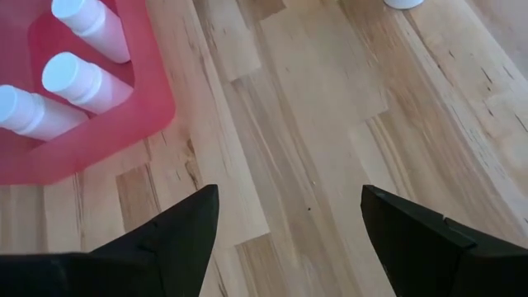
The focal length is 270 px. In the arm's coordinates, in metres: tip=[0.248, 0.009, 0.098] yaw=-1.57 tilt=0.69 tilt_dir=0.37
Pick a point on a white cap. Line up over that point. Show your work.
White cap: pixel (70, 15)
Going straight down, the gripper lands at: (322, 209)
Offset right in the picture ≈ -0.199 m
Offset up in the picture ≈ 0.163 m
Picture right, in the arm's axes = (cos(yaw), sin(yaw)) = (cos(-1.57), sin(-1.57)) = (0.001, -1.000)
Picture up, in the arm's axes = (-sin(yaw), cos(yaw)) = (1.000, 0.001)
Move = offset right * picture right + offset up * picture up = -0.199 * (0.001, -1.000) + 0.163 * (1.000, 0.001) = (0.163, 0.199) m
Goal = tip + move = (0.248, 0.009) + (0.163, 0.199) = (0.411, 0.208) m
Length of the move = sqrt(0.163^2 + 0.199^2) = 0.257 m
Lined up before the move (within 0.02 m)? 0.257 >= 0.02, so no
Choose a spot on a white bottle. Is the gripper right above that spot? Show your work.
White bottle: pixel (76, 79)
Going straight down, the gripper lands at: (322, 209)
Offset right in the picture ≈ -0.184 m
Offset up in the picture ≈ 0.101 m
Picture right, in the arm's axes = (cos(yaw), sin(yaw)) = (cos(-1.57), sin(-1.57)) = (0.001, -1.000)
Picture up, in the arm's axes = (-sin(yaw), cos(yaw)) = (1.000, 0.001)
Move = offset right * picture right + offset up * picture up = -0.184 * (0.001, -1.000) + 0.101 * (1.000, 0.001) = (0.101, 0.184) m
Goal = tip + move = (0.248, 0.009) + (0.101, 0.184) = (0.349, 0.193) m
Length of the move = sqrt(0.101^2 + 0.184^2) = 0.210 m
Lined up (within 0.02 m)? 0.210 >= 0.02, so no
